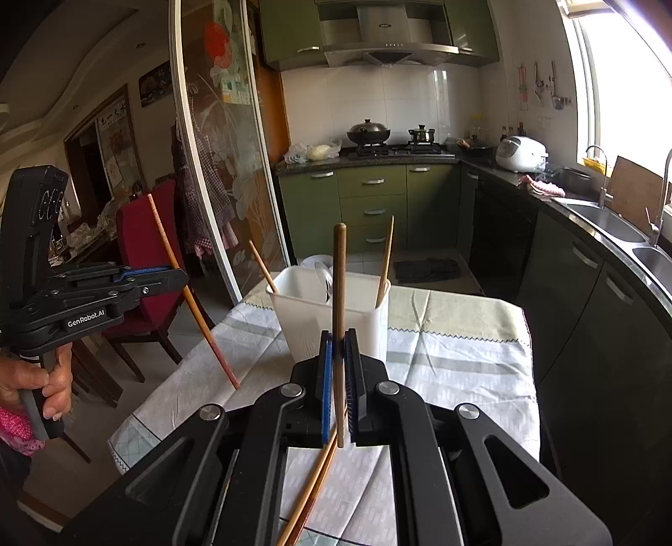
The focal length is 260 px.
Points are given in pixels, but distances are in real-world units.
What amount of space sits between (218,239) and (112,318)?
0.906 meters

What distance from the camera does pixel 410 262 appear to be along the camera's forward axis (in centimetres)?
187.2

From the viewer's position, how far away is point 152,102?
1.712m

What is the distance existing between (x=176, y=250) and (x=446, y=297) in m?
1.234

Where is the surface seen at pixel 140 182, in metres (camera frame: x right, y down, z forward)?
(-2.213, -1.093, 2.206)

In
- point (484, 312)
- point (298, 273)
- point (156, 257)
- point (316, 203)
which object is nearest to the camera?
point (298, 273)

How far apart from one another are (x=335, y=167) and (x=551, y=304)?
4.742ft

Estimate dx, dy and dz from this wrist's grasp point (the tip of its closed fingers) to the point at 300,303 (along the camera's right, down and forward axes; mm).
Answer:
(-38, -8, 156)

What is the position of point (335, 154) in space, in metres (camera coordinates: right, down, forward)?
(0.016, -0.907, 1.767)

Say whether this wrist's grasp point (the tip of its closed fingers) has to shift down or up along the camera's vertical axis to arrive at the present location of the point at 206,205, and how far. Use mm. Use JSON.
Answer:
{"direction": "up", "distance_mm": 305}

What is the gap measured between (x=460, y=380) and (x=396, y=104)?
2.127m

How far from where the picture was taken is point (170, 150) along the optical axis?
80.56 inches

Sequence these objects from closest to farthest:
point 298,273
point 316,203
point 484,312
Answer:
point 298,273 → point 484,312 → point 316,203

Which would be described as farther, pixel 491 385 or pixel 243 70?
pixel 243 70

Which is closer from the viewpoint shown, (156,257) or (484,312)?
(484,312)

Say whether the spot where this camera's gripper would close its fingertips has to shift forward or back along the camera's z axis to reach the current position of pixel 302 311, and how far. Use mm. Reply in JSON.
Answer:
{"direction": "forward", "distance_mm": 164}

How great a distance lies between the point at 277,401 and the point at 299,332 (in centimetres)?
25.6

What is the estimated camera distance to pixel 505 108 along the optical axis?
1.299 meters

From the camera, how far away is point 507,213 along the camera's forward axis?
3.290 feet

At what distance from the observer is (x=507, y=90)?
46.73 inches

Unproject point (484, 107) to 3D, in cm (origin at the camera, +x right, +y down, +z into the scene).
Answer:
(127.3, -143.3, 155.6)

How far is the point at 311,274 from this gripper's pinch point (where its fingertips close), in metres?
0.215

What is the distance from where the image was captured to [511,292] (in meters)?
1.045

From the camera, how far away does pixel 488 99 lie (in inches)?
57.39

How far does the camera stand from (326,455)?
264 mm

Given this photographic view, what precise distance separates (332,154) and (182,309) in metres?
1.648

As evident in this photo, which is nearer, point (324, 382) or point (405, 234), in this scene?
point (324, 382)
